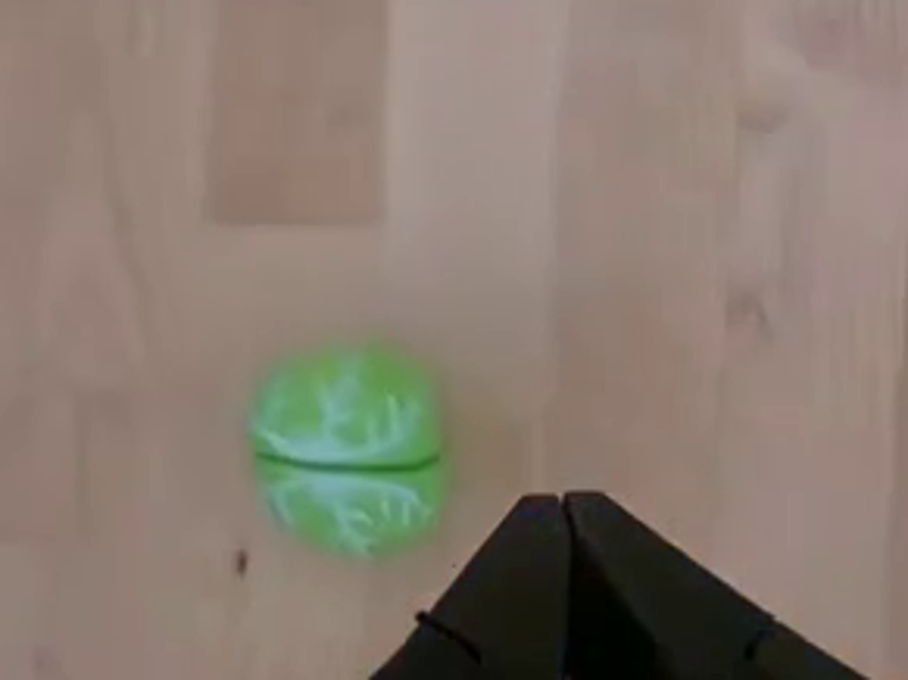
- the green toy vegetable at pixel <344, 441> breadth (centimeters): 4.5
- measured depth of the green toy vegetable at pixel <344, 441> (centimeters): 23.9
